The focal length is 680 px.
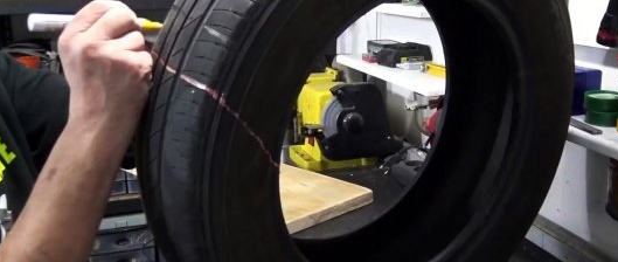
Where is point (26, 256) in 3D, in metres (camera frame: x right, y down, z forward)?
(-0.29, 0.13, 0.70)

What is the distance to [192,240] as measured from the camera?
0.65 m

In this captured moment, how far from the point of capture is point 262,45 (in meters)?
0.61

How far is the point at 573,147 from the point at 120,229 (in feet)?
4.88

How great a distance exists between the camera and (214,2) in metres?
0.63

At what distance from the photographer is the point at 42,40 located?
2.41 m

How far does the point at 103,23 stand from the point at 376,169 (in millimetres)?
1097

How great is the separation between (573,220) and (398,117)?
2.36 ft

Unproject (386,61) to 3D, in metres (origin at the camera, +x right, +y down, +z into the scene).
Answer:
(0.20, -0.18, 1.78)

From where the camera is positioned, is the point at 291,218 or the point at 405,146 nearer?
the point at 291,218

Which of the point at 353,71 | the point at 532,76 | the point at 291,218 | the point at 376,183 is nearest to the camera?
the point at 532,76

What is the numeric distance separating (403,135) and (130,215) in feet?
3.14

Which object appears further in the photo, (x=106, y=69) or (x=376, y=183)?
(x=376, y=183)

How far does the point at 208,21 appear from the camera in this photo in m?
0.62

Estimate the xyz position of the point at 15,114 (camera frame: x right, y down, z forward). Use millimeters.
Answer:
(-468, -27, 1098)

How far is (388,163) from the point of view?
1679mm

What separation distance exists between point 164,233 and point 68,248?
0.12 metres

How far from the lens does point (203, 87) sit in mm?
611

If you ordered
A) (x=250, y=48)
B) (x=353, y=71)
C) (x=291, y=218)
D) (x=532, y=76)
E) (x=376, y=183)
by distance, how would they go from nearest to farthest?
(x=250, y=48) → (x=532, y=76) → (x=291, y=218) → (x=376, y=183) → (x=353, y=71)

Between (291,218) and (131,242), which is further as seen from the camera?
(131,242)

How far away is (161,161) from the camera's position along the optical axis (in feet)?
2.09

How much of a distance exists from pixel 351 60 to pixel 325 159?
339mm

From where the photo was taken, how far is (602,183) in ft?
4.16
